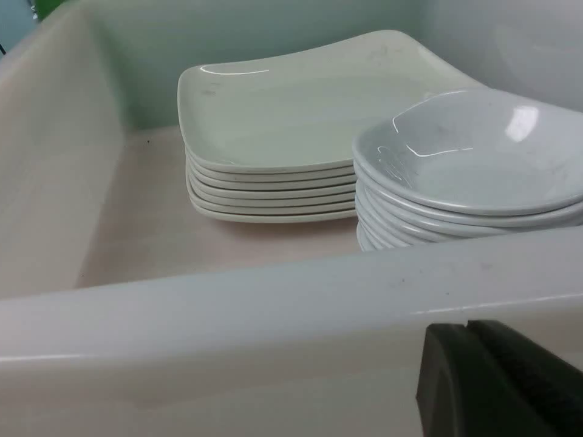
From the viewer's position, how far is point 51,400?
0.138 metres

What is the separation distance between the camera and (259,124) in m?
0.498

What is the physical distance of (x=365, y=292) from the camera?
5.36 inches

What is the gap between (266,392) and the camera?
13.6 cm

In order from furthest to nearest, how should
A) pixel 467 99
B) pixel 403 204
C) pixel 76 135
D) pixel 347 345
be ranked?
pixel 76 135
pixel 467 99
pixel 403 204
pixel 347 345

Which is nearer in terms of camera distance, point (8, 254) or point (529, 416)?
point (529, 416)

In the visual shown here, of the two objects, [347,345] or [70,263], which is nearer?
[347,345]

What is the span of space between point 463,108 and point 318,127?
16.4 cm

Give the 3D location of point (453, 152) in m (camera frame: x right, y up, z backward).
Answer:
(0.097, 0.040, -0.338)

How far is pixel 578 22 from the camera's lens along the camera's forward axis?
34.7 centimetres

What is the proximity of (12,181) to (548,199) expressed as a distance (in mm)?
293

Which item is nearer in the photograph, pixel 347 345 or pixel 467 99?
pixel 347 345

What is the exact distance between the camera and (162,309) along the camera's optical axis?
0.140 metres

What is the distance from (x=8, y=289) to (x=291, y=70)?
1.170 ft

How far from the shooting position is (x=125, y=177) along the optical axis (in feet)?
1.709

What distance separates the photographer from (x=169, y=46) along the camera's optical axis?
0.563 m

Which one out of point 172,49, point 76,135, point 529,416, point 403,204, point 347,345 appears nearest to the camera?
point 529,416

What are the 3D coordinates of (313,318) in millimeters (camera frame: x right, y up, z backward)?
(5, -24, -131)

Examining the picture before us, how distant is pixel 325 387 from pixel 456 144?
0.789 feet

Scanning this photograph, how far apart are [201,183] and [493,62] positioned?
0.267m

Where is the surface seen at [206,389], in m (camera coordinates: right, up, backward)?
(-0.021, -0.042, -0.133)

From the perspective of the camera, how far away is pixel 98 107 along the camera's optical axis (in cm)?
50.9

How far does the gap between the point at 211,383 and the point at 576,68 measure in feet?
1.062
